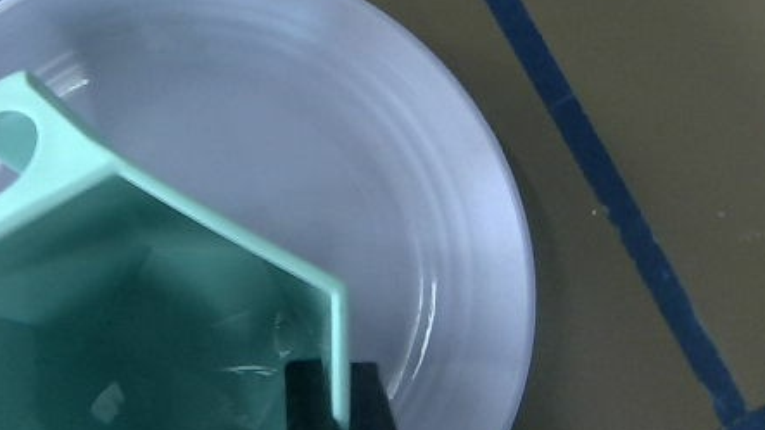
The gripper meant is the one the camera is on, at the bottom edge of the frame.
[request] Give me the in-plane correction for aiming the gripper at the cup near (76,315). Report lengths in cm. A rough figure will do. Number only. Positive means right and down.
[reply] [-7, 0]
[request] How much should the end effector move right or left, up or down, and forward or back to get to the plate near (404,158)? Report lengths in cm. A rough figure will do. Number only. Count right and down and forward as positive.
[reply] [3, -4, 9]
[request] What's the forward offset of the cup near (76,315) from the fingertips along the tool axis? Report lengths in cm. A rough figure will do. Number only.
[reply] 6
